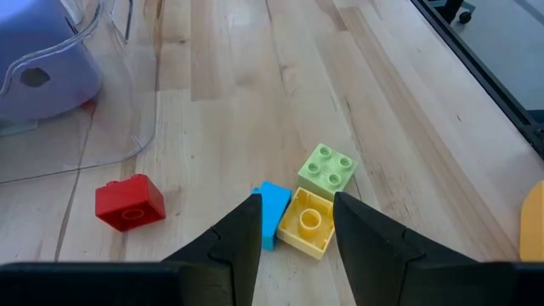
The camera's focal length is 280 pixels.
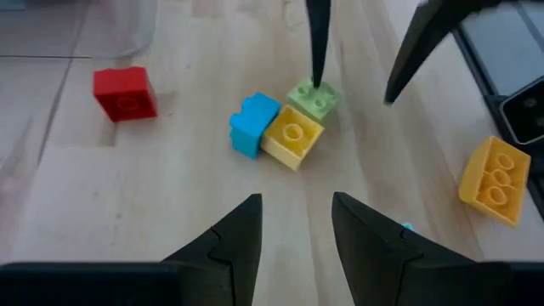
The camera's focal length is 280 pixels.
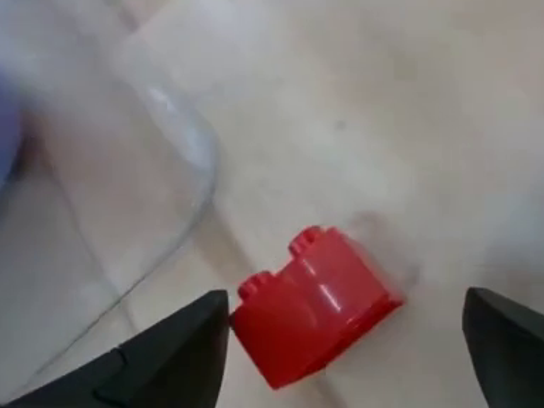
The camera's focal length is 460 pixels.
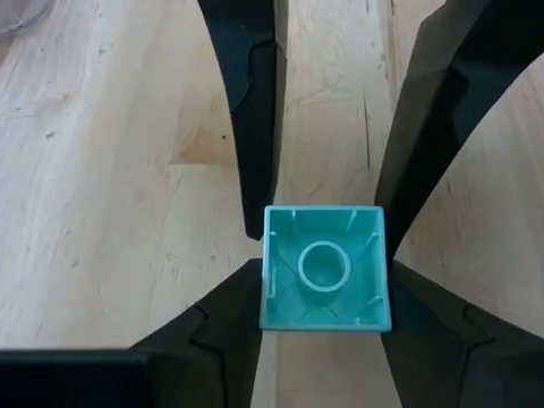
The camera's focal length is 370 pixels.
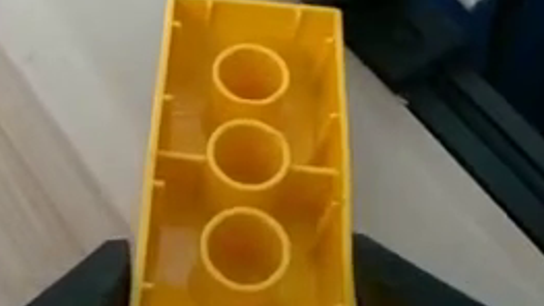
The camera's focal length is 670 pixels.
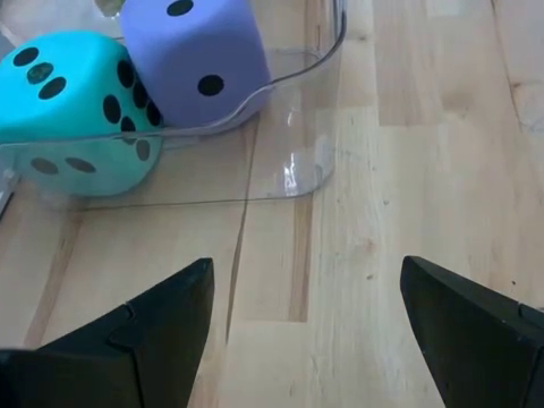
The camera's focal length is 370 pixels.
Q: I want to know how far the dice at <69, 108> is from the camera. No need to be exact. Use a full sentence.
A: The dice at <69, 108> appears at a camera distance of 0.20 m.
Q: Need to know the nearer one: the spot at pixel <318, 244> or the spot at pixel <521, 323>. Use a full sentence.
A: The nearer to the camera, of the spot at pixel <318, 244> and the spot at pixel <521, 323>, is the spot at pixel <521, 323>.
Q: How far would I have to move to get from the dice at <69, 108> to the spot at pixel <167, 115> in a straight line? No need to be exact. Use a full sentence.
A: Going straight from the dice at <69, 108> to the spot at pixel <167, 115> covers 0.06 m.
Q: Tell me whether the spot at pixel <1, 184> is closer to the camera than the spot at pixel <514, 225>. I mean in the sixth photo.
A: No.
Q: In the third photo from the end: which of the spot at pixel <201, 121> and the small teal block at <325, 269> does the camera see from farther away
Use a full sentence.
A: For the spot at pixel <201, 121> versus the small teal block at <325, 269>, the deeper object is the spot at pixel <201, 121>.
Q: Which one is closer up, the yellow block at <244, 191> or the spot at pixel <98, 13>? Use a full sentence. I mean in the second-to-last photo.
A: Between the yellow block at <244, 191> and the spot at pixel <98, 13>, the one that comes first in depth is the yellow block at <244, 191>.
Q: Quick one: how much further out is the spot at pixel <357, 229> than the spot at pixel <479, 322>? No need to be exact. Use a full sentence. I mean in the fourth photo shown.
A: Relative to the spot at pixel <479, 322>, the spot at pixel <357, 229> is further back by 0.03 m.
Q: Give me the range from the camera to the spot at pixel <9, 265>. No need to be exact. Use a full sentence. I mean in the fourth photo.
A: The distance between the lens and the spot at pixel <9, 265> is 0.14 m.
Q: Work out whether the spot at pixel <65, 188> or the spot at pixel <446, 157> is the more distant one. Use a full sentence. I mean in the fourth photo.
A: Of the spot at pixel <65, 188> and the spot at pixel <446, 157>, the more remote from the camera is the spot at pixel <65, 188>.
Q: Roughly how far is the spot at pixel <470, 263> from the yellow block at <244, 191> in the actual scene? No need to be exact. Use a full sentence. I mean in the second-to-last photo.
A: The segment joining the spot at pixel <470, 263> and the yellow block at <244, 191> has a length of 0.05 m.
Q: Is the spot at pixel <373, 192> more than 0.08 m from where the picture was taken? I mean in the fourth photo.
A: Yes.
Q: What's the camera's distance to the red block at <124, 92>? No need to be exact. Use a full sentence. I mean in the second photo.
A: From the lens, the red block at <124, 92> is about 0.17 m away.
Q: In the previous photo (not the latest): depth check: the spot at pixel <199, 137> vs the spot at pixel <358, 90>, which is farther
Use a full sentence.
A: Comparing how far the spot at pixel <199, 137> and the spot at pixel <358, 90> are from the camera, the farther is the spot at pixel <358, 90>.
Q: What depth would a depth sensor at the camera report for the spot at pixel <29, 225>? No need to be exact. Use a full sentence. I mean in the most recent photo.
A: From where the picture was taken, the spot at pixel <29, 225> is about 0.27 m away.
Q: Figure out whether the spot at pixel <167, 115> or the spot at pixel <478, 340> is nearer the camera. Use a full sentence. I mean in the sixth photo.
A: Between the spot at pixel <167, 115> and the spot at pixel <478, 340>, the nearer to the camera turns out to be the spot at pixel <478, 340>.
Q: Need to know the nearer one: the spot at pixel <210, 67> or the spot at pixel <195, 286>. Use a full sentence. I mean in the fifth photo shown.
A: Depth-wise, of the spot at pixel <210, 67> and the spot at pixel <195, 286>, the nearer is the spot at pixel <195, 286>.
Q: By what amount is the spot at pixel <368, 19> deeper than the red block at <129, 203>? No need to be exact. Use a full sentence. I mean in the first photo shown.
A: Subtracting the depth of the red block at <129, 203> from that of the spot at pixel <368, 19> gives 0.16 m.
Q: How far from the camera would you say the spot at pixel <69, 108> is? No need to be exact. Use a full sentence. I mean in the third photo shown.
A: The spot at pixel <69, 108> lies at roughly 0.18 m from the camera.
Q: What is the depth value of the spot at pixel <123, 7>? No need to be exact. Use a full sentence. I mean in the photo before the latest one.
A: Measured from the camera, the spot at pixel <123, 7> is 0.15 m away.
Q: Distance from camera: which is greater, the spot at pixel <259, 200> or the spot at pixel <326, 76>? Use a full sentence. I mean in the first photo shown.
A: In terms of distance to the camera, between the spot at pixel <259, 200> and the spot at pixel <326, 76> the larger belongs to the spot at pixel <326, 76>.
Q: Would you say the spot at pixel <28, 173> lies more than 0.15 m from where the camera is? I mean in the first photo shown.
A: Yes.
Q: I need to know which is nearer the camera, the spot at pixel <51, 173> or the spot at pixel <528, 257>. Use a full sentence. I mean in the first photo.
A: Measured from the camera, the closer of the spot at pixel <51, 173> and the spot at pixel <528, 257> is the spot at pixel <528, 257>.
